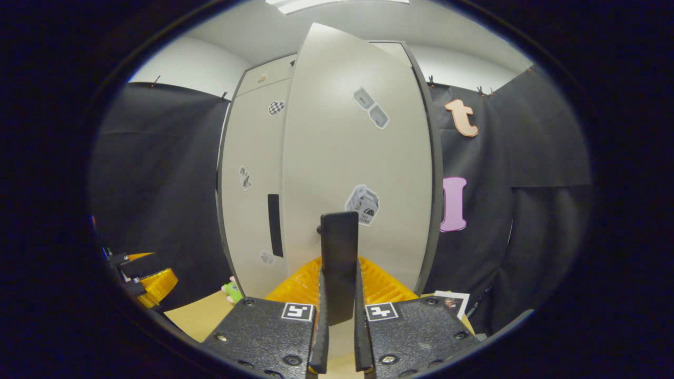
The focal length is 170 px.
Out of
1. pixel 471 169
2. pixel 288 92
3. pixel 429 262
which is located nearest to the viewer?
pixel 429 262

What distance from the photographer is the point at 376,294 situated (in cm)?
8.1

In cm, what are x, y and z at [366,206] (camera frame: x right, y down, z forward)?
(5.0, 2.4, 28.9)

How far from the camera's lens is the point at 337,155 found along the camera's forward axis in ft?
0.969

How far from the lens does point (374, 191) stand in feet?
0.934

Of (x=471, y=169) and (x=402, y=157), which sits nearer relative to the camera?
(x=402, y=157)

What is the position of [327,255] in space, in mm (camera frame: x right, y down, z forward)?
(-8, 51, 116)

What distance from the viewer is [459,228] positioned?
2.408 feet

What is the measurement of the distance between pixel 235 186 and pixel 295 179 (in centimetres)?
18.6

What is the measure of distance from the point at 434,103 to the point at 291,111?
0.900m

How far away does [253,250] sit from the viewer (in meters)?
0.369

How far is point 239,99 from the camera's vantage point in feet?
1.233

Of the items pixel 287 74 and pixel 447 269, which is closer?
pixel 287 74

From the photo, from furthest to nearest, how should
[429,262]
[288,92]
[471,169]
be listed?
[471,169] > [288,92] > [429,262]

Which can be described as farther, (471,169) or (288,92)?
(471,169)

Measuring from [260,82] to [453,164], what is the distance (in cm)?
94.9

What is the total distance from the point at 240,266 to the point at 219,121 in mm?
1096

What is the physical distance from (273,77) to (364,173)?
0.423 m

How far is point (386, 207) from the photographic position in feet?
0.928

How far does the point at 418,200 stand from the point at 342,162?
155 millimetres

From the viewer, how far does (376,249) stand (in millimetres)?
290

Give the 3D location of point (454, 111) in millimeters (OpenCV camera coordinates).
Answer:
(693, -556, 706)

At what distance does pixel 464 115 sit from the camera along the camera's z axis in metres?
0.687
